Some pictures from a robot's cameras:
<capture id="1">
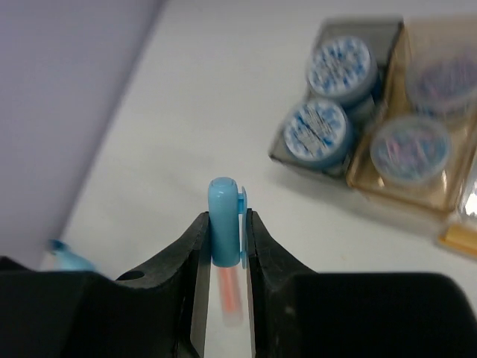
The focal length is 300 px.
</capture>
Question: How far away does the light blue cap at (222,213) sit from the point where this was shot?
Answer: ~130 mm.

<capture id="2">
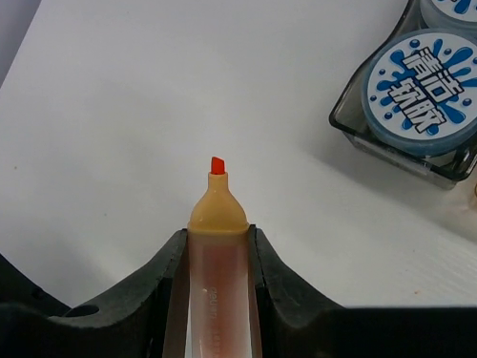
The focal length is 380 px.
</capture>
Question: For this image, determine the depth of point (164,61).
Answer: ~373 mm.

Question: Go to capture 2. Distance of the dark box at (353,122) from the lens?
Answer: ~221 mm.

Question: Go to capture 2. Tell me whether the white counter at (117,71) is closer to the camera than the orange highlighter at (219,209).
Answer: No.

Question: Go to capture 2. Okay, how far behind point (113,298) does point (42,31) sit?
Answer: ~387 mm.

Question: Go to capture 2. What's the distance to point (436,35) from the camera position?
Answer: ~199 mm.

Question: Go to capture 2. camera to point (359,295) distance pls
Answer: ~260 mm.

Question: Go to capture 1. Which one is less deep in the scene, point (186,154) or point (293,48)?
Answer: Point (293,48).

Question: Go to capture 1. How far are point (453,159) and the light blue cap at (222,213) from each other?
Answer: ~190 mm.

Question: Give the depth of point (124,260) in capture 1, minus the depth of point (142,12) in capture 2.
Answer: 67 mm.

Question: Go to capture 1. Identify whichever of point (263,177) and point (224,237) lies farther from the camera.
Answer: Point (263,177).

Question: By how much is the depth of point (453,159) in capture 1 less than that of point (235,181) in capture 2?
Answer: 100 mm.

